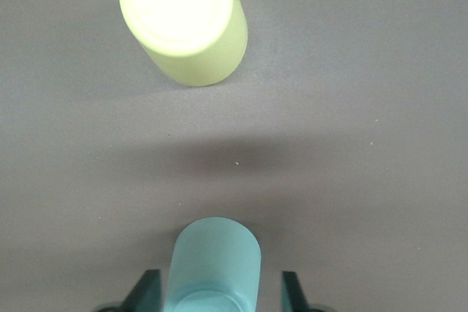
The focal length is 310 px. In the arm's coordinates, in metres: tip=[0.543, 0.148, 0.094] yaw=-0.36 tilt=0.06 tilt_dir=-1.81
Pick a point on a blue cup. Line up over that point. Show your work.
Blue cup: pixel (215, 266)
Spot straight below the gripper: (224, 264)
Error right in the picture ≈ -0.005 m
Error up in the picture ≈ 0.000 m
Picture right, in the arm's axes = (cos(yaw), sin(yaw)) = (cos(-0.36), sin(-0.36)) = (0.936, -0.352)
Picture up, in the arm's axes = (-sin(yaw), cos(yaw)) = (0.352, 0.936)
Move = error right × picture right + error up × picture up = -0.005 × (0.936, -0.352) + 0.000 × (0.352, 0.936) = (-0.005, 0.002) m
Goal = tip + move = (0.543, 0.148) + (-0.005, 0.002) = (0.538, 0.150) m
Length of the move = √((-0.005)² + 0.002²) = 0.005 m
Lined up already (within 0.02 m)? 0.005 < 0.02, so yes
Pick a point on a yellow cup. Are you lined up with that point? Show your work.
Yellow cup: pixel (189, 25)
Spot straight below the gripper: (224, 264)
Error right in the picture ≈ -0.013 m
Error up in the picture ≈ 0.134 m
Picture right, in the arm's axes = (cos(yaw), sin(yaw)) = (cos(-0.36), sin(-0.36)) = (0.936, -0.352)
Picture up, in the arm's axes = (-sin(yaw), cos(yaw)) = (0.352, 0.936)
Move = error right × picture right + error up × picture up = -0.013 × (0.936, -0.352) + 0.134 × (0.352, 0.936) = (0.035, 0.130) m
Goal = tip + move = (0.543, 0.148) + (0.035, 0.130) = (0.578, 0.278) m
Length of the move = √(0.035² + 0.130²) = 0.135 m
Lined up (within 0.02 m)? 0.135 ≥ 0.02, so no
